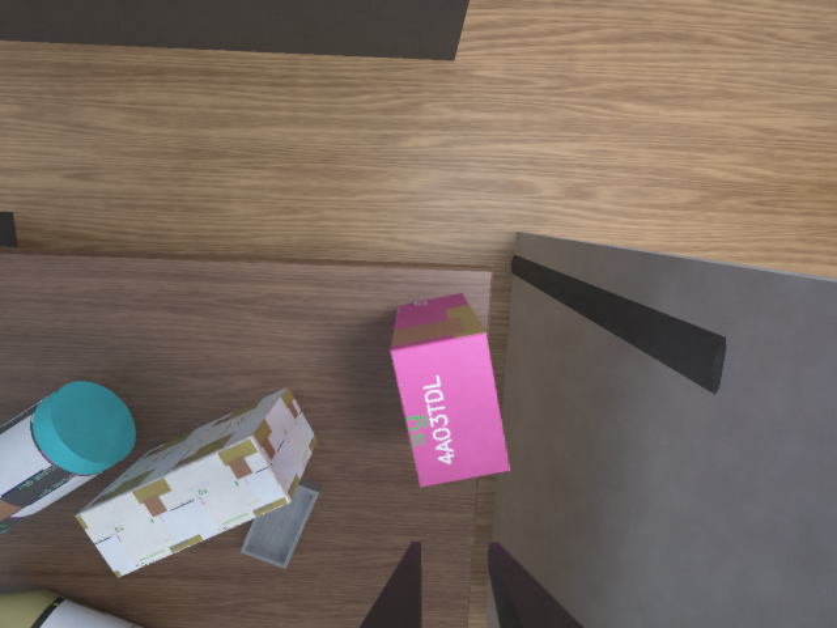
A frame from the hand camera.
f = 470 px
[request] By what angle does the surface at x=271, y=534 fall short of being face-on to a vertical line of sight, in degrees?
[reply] 0 degrees
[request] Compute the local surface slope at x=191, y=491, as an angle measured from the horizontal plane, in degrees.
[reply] 0 degrees
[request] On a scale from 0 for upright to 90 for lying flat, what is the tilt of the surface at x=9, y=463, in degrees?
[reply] 77 degrees
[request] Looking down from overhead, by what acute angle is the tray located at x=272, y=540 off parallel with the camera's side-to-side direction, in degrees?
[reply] 66 degrees
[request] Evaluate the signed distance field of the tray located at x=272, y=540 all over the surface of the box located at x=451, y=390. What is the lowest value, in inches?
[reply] 4 inches
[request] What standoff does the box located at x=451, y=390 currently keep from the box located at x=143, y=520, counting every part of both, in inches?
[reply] 3 inches
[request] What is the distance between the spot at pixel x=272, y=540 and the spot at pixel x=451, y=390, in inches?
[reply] 10 inches
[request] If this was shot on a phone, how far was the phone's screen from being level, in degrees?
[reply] 12 degrees
